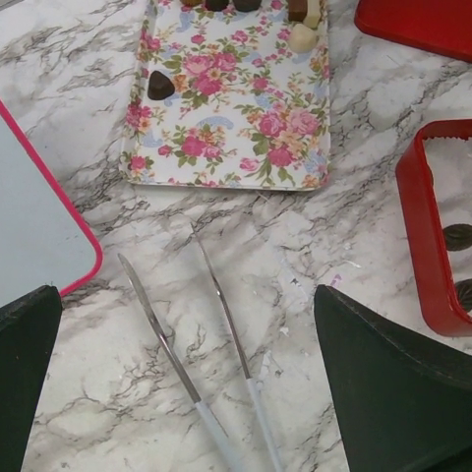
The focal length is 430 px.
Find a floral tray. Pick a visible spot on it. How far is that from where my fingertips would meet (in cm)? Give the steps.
Where the fingertips would meet: at (185, 295), depth ≈ 14.9 cm
Floral tray: at (235, 133), depth ≈ 45.3 cm
Forward = object depth - fingertip depth = 45.3 - 14.9 = 30.4 cm
Right of the fingertips ≈ 3.8 cm
Down from the fingertips ≈ -13.3 cm
Straight-line distance = √(forward² + right² + down²) = √(30.4² + 3.8² + (-13.3)²) = 33.4 cm
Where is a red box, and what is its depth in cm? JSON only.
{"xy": [446, 317], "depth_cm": 34.0}
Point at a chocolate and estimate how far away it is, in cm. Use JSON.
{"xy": [461, 235], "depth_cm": 38.5}
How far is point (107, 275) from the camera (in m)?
0.412
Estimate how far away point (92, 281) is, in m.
0.411
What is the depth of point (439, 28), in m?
0.481
